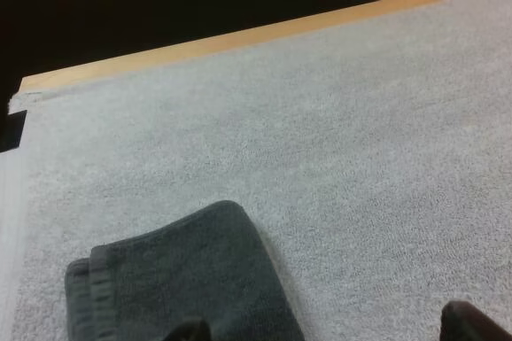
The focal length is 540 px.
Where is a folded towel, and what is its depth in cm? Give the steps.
Pixel: (177, 297)
Opposite edges: (68, 336), (278, 275)
Apparent size = sqrt((278 - 68)^2 + (336 - 275)^2) = 219 px
True size: about 14.5 cm
Distance = focal length * true size / apparent size = 540 * 14.5 / 219 = 35.8 cm
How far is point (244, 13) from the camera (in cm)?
75.3
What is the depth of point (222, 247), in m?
0.390
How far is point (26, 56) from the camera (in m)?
0.758
